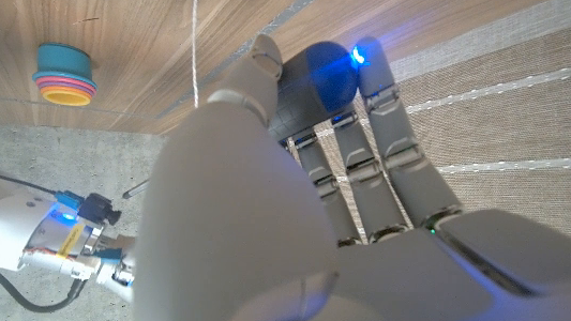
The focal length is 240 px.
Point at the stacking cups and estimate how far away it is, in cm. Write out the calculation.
Pixel: (64, 75)
Edges: (60, 104), (72, 47)
Span in the image = √((72 − 60)² + (104 − 47)²) = 58 px
True span ≈ 8.3 cm
Distance from the camera = focal length × true span ÷ span in the image = 240 × 8.3 ÷ 58 = 34.3 cm
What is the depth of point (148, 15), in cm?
29.7
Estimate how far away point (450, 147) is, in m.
0.394
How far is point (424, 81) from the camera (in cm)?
41.5
